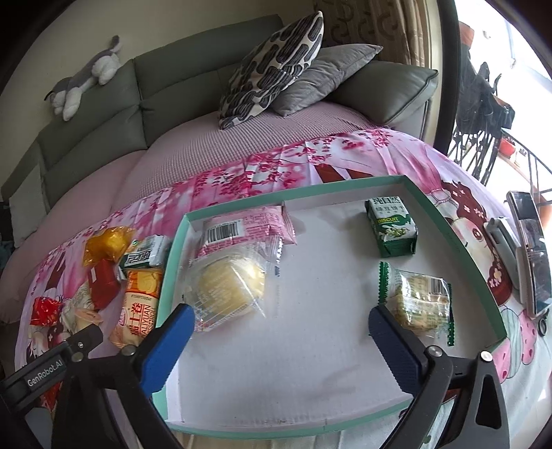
Prompt: Estimate the distance between the camera and the surface at x=315, y=209. Answer in centimetres.
Response: 25.3 centimeters

Prompt: What depth does the camera see the surface at x=130, y=131 at, in centimetres?
Response: 69.8 centimeters

Prompt: which is deeper the surface at x=199, y=177 or the surface at x=177, y=87
Response: The surface at x=177, y=87

Prompt: the surface at x=406, y=125 further than 80 centimeters from cam
Yes or no?
Response: No

